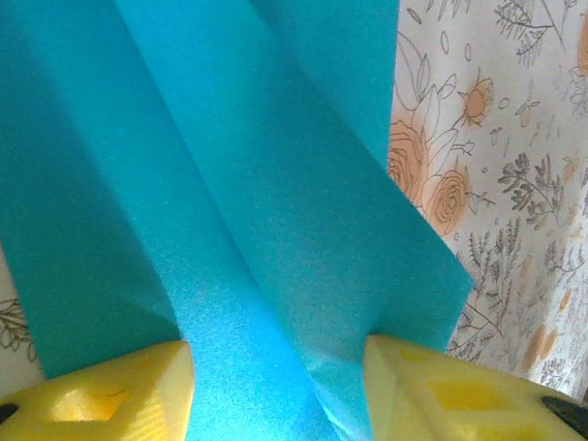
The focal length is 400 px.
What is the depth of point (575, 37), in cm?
19.0
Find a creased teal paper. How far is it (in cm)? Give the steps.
Position in the image: (105, 214)
Edge pixels: (14, 277), (201, 181)
Span in the image = √((201 - 14)² + (277 - 181)²) = 210 px
Real span ≈ 3.7 cm
Depth = focal length × real span / span in the image = 400 × 3.7 / 210 = 7.0 cm
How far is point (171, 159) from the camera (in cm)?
7.7
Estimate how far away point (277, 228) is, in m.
0.09
